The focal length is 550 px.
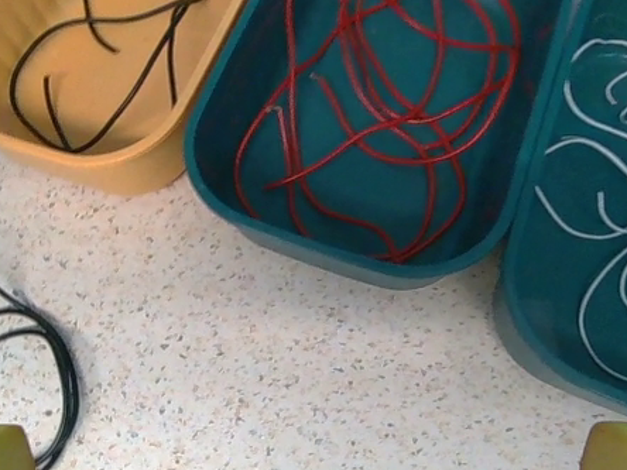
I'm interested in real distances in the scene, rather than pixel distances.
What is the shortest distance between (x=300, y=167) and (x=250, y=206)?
3.8cm

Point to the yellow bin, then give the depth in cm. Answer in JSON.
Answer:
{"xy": [112, 158], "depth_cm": 27.2}

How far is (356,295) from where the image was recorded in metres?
0.310

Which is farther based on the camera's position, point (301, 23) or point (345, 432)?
point (301, 23)

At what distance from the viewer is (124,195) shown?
1.079 feet

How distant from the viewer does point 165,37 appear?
1.086ft

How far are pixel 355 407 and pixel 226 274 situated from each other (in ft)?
0.337

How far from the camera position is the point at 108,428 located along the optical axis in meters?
0.287

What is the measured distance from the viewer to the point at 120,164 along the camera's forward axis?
0.276m

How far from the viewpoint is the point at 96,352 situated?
302mm

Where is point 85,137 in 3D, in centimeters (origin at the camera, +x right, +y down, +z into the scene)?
(-14.6, -6.2, 34.9)

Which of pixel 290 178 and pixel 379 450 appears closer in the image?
pixel 379 450

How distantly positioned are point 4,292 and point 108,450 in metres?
0.108

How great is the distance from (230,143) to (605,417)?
0.810 feet

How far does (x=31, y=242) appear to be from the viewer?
328mm

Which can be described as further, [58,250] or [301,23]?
[301,23]

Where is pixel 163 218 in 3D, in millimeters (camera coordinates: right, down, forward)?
(-91, -10, 331)

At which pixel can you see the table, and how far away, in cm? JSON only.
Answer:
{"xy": [309, 370], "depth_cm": 29.5}

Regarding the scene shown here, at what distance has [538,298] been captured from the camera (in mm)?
301
